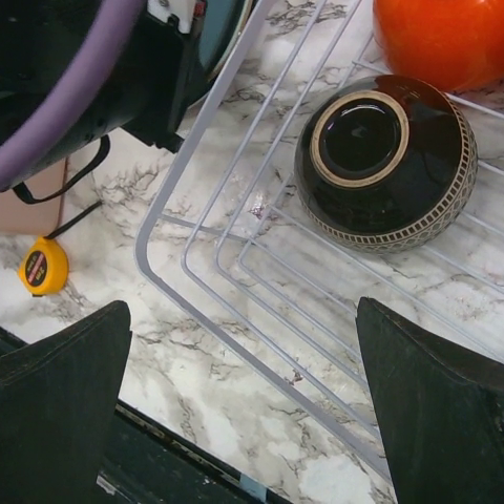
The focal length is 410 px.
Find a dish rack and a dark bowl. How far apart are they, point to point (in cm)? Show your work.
Dish rack: pixel (500, 286), depth ~ 25.8 cm
Dark bowl: pixel (387, 152), depth ~ 21.0 cm
Offset across the image ~ 11.2 cm
Depth offset = 25.8 - 21.0 = 4.8 cm
Total distance = sqrt(offset across the image**2 + depth offset**2) = sqrt(11.2**2 + 4.8**2) = 12.2 cm
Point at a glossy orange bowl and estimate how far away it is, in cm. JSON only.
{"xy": [460, 44], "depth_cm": 22.3}
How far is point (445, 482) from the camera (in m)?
0.079
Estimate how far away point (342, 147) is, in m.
0.222
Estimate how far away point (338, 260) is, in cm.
30.9
